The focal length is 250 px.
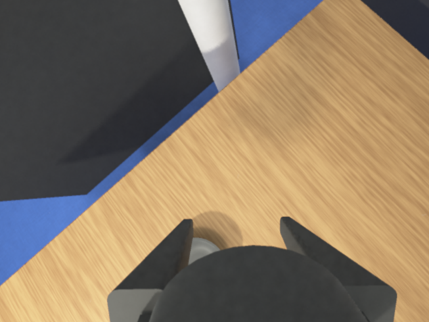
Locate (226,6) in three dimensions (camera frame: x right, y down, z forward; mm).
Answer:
(23, -297, 474)

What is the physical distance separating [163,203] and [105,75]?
457 millimetres

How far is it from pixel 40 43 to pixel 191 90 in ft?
2.041

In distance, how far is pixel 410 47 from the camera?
13.38 inches

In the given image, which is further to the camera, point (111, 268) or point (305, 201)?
point (111, 268)

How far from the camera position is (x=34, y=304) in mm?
408

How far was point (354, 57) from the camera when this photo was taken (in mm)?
352

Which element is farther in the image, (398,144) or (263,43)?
(263,43)

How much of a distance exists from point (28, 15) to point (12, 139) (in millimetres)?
332

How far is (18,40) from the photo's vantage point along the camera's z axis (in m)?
0.454

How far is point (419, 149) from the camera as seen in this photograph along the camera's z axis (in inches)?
12.91

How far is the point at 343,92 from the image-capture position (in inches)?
13.80

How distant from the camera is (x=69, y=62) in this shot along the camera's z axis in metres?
0.558

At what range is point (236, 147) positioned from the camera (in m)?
0.371

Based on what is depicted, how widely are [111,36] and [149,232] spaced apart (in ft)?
1.533

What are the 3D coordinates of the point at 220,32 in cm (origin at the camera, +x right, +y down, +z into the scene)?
(1.3, -26.9, 51.9)

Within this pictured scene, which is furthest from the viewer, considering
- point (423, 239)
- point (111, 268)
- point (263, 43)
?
point (263, 43)

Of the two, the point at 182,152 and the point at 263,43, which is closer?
the point at 182,152

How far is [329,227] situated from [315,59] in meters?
0.241

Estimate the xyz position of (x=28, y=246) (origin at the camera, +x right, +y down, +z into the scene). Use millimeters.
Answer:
(-915, 422, 1221)

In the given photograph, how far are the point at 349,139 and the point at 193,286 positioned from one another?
341 millimetres

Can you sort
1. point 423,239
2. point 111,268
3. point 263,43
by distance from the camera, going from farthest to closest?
point 263,43 > point 111,268 > point 423,239

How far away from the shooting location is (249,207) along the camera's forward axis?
360 mm
